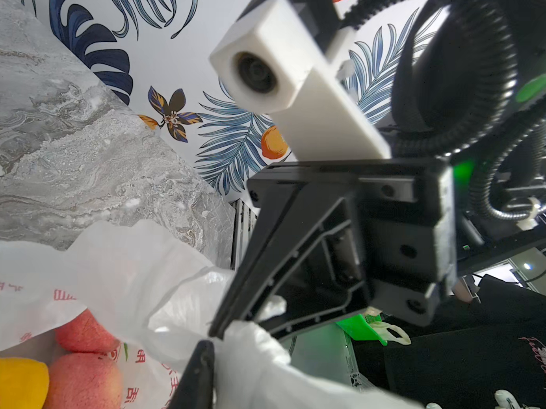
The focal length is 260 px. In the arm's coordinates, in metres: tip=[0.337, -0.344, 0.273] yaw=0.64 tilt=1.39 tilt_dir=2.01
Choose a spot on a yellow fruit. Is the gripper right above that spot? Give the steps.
Yellow fruit: pixel (19, 389)
Going straight down, the gripper lands at: (235, 356)
Offset right in the picture: about -0.010 m
Offset up in the picture: about 0.031 m, ignoring height (the point only appears below the landing spot because of the viewpoint)
Picture right, in the arm's axes = (cos(yaw), sin(yaw)) = (cos(0.64), sin(0.64)) = (0.802, 0.597)
Picture up, in the arm's axes = (-sin(yaw), cos(yaw)) = (-0.597, 0.802)
Move = offset right * picture right + offset up * picture up = -0.010 * (0.802, 0.597) + 0.031 * (-0.597, 0.802) = (-0.027, 0.019) m
New position = tip + move = (0.337, -0.344) + (-0.027, 0.019) = (0.310, -0.325) m
Distance to move = sqrt((-0.027)^2 + 0.019^2) = 0.033 m
Lined up (within 0.02 m)? 0.033 >= 0.02, so no
